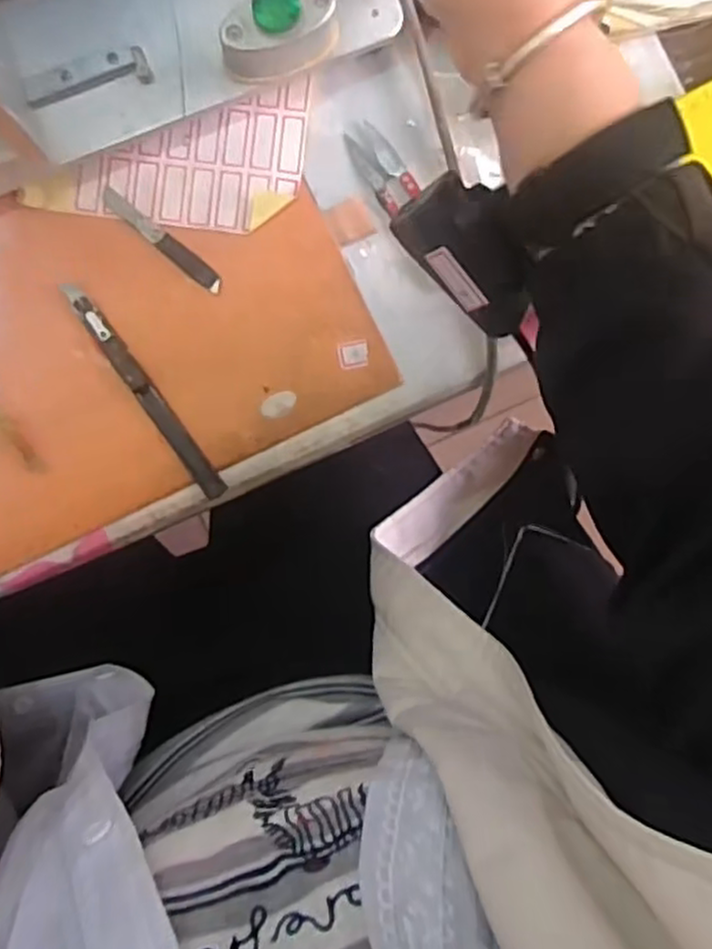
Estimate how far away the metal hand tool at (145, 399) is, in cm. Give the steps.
Opposite edges: (69, 285), (219, 497)
Real size across the line of sight ≈ 13.8 cm
Size in the image = √((219 - 69)² + (497 - 285)²) = 260 px
Focal length ≈ 720 px
Depth = focal length · real size / size in the image = 720 · 13.8 / 260 = 38.2 cm
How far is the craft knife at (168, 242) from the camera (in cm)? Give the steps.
Opposite edges: (103, 195), (221, 288)
Real size across the line of sight ≈ 8.1 cm
Size in the image = √((221 - 103)² + (288 - 195)²) = 150 px
Depth = focal length · real size / size in the image = 720 · 8.1 / 150 = 38.9 cm
